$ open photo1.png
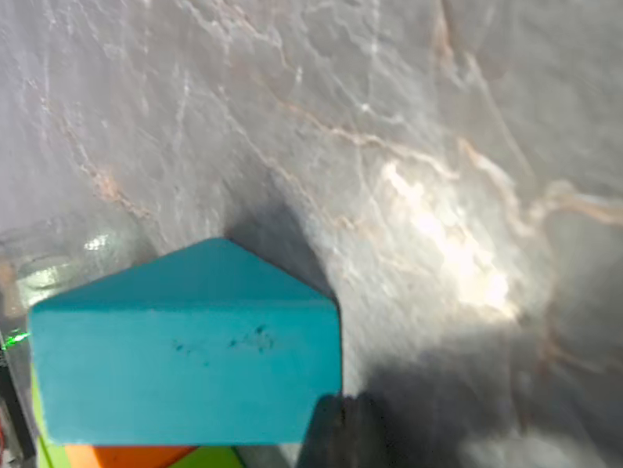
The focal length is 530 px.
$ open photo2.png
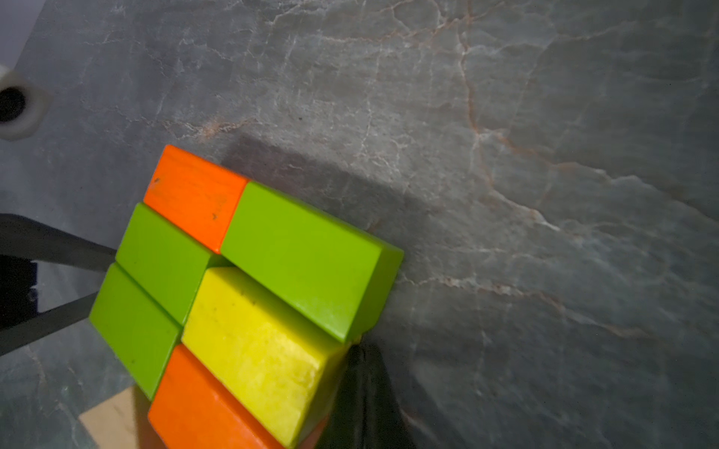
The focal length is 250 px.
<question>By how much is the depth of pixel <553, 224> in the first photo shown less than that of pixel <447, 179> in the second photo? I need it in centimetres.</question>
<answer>3.6</answer>
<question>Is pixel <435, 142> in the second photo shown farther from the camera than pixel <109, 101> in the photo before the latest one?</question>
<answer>no</answer>
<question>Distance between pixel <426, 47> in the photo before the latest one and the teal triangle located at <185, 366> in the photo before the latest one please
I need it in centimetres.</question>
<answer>6.6</answer>
